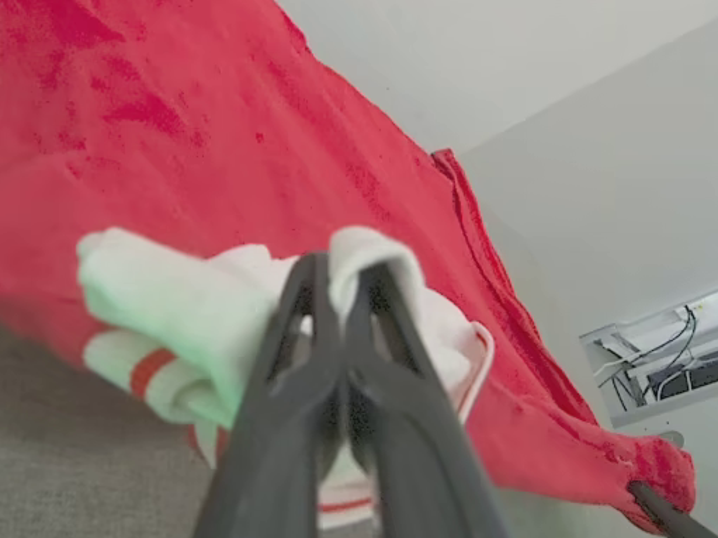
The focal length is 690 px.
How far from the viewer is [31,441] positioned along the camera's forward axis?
18.1 centimetres

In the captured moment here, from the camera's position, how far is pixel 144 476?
8.04 inches

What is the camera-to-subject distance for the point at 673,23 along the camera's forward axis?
712 mm

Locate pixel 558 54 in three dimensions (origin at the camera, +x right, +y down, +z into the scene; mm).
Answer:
(212, -231, 729)

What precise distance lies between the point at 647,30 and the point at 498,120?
188mm

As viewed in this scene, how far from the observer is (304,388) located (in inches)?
3.13

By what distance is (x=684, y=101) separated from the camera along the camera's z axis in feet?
2.701

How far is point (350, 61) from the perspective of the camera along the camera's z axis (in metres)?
0.688

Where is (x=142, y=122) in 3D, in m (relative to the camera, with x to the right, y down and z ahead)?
(-0.074, -0.049, 0.228)

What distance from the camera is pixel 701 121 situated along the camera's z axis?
86.3 cm

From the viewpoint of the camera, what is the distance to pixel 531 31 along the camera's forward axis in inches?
27.22

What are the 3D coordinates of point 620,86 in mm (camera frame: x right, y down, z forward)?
(299, -211, 788)

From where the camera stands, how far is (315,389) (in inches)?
3.14

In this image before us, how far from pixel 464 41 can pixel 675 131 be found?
354 millimetres
